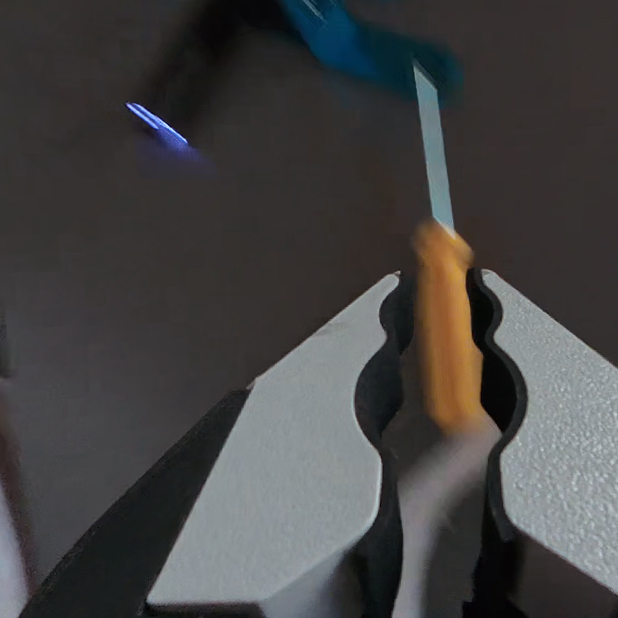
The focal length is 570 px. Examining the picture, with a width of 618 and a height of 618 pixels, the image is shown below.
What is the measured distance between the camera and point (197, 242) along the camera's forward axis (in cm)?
26.0

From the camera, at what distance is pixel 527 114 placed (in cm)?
21.4

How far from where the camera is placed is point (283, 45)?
0.272 metres

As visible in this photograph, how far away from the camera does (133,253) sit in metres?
0.271

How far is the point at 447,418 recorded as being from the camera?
0.589 ft

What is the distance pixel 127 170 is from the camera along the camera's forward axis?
0.287 m

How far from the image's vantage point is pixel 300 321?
0.751 ft

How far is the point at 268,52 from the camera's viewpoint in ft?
0.900

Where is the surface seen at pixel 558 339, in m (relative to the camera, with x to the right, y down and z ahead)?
(0.047, 0.006, 0.098)

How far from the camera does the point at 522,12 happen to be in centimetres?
22.8
